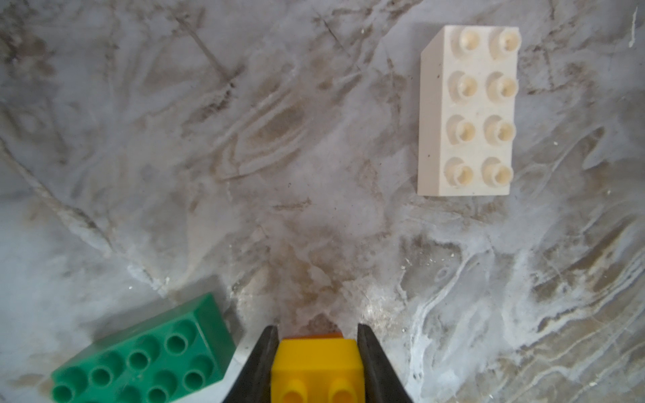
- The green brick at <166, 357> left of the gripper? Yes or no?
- Yes.
